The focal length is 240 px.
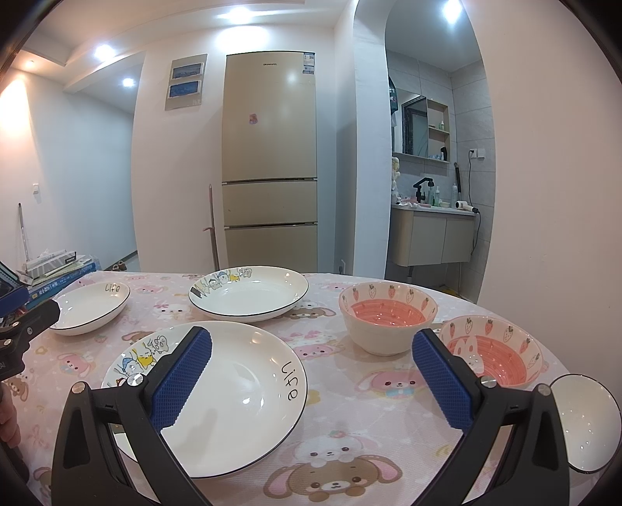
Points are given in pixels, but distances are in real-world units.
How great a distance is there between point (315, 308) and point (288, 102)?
47.16 inches

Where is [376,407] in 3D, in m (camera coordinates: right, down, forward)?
(0.063, 0.139, 0.188)

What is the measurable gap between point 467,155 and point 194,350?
2.425m

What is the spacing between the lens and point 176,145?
4.872ft

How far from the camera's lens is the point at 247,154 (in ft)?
3.829

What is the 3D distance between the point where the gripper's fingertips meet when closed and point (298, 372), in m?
0.102

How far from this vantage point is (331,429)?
0.546 ft

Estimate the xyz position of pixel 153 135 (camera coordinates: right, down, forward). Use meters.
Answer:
(-1.254, -0.999, 1.419)

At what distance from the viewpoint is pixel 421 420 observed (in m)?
0.163

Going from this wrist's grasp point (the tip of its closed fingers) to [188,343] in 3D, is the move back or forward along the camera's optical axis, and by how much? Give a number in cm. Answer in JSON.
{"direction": "back", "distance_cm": 4.4}

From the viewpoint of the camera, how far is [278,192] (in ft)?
4.103

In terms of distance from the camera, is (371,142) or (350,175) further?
(350,175)

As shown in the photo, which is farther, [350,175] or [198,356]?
[350,175]

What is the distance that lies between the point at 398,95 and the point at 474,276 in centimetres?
174.1

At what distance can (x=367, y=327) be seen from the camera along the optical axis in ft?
0.763

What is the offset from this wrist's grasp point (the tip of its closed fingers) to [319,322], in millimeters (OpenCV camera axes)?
(14, 55, 217)

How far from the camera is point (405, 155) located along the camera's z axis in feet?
5.775

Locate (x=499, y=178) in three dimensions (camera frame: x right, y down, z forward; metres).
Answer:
(0.449, -0.192, 0.407)

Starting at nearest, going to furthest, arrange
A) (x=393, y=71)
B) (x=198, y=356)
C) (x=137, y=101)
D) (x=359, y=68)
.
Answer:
(x=198, y=356) < (x=359, y=68) < (x=137, y=101) < (x=393, y=71)

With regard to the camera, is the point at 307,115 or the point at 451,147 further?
the point at 451,147

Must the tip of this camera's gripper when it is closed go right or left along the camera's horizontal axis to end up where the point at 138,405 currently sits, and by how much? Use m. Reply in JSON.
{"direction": "left", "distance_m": 0.052}

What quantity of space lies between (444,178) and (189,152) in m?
2.197

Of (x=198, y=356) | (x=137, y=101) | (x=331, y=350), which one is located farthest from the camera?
(x=137, y=101)

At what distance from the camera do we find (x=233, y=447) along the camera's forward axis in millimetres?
138

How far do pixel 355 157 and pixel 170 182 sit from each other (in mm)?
1378

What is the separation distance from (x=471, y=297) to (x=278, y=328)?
2.154 metres

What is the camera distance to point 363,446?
146 millimetres
